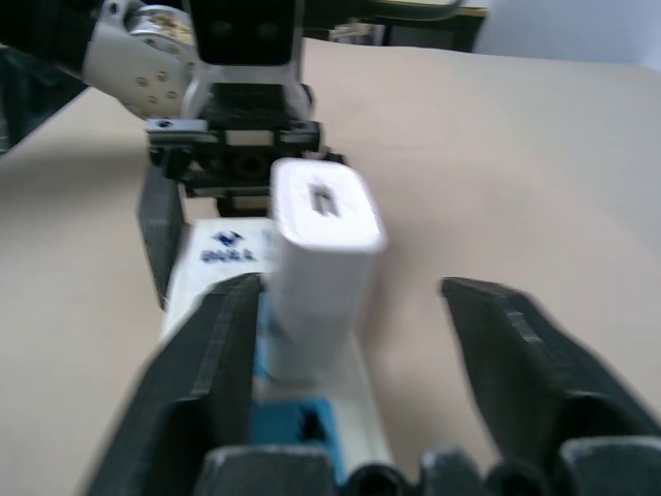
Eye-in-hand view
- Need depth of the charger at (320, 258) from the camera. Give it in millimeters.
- Approximately 93 millimeters.
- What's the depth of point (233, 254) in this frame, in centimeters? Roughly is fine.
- Depth: 15 centimeters.
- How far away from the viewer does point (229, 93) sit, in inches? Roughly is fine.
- I'd estimate 7 inches.
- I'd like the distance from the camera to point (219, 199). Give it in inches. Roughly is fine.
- Looks like 8 inches.
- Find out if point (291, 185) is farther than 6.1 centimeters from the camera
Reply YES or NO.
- YES
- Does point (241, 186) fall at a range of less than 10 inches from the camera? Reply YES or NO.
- YES
